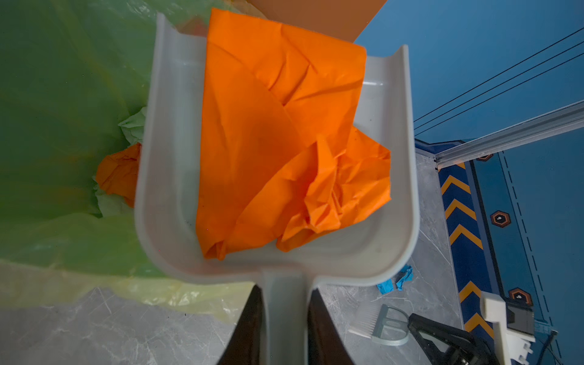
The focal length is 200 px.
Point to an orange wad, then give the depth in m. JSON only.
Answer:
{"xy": [116, 173], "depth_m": 0.262}

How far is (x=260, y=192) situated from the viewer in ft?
0.28

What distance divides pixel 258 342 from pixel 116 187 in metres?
0.29

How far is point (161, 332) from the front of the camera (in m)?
0.31

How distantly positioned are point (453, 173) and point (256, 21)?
0.90 meters

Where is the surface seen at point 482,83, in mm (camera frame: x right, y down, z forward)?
(444, -200, 458)

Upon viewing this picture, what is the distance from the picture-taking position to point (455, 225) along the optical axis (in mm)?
709

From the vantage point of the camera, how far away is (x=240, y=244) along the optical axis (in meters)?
0.09

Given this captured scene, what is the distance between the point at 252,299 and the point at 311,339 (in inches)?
0.96

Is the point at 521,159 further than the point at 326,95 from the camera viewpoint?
Yes

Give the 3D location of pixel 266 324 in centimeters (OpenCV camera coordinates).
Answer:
(-0.7, 4.9, 7.3)

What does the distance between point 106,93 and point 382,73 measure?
0.29 meters

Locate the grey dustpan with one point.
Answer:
(164,189)

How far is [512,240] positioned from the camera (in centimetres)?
57.8

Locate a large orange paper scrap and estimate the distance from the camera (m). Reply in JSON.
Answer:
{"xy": [268, 142], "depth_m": 0.095}

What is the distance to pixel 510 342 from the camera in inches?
10.60

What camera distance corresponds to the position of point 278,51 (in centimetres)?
9.9

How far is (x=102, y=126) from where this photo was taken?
9.84 inches

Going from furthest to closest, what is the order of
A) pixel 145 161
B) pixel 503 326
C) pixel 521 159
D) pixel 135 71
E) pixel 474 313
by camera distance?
pixel 474 313, pixel 521 159, pixel 503 326, pixel 135 71, pixel 145 161

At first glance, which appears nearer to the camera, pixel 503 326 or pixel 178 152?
pixel 178 152
